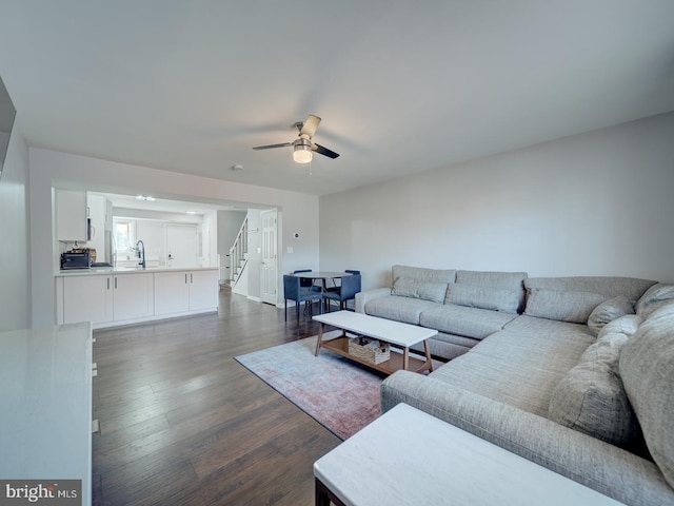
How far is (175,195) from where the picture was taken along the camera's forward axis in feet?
14.4

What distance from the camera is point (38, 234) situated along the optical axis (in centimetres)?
337

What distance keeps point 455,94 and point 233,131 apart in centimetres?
216

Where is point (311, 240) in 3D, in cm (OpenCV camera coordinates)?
(-61, -29, 637)

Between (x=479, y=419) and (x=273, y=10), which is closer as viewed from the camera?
(x=479, y=419)

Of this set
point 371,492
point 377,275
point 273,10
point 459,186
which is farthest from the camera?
point 377,275

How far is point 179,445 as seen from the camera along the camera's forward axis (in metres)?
1.77

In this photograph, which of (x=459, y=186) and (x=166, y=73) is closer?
(x=166, y=73)

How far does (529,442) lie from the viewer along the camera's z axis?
898 mm

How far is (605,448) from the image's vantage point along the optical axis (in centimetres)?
84

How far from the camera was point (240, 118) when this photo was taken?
2580 mm

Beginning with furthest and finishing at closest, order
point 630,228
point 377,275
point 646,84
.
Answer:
1. point 377,275
2. point 630,228
3. point 646,84

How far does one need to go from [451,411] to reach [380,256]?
4.10 meters

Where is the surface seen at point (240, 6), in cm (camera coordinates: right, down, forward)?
(-51, -131, 144)

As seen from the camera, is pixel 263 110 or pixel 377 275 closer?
pixel 263 110

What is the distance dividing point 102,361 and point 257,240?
412 cm

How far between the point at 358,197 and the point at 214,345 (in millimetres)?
3688

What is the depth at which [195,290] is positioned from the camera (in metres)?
5.21

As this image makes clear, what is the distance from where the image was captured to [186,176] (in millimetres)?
4410

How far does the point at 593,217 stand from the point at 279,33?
3.60 metres

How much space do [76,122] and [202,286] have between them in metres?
3.27

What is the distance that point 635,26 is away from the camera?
1599 mm

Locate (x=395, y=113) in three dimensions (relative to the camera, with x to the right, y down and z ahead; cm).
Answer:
(55, -130, 253)
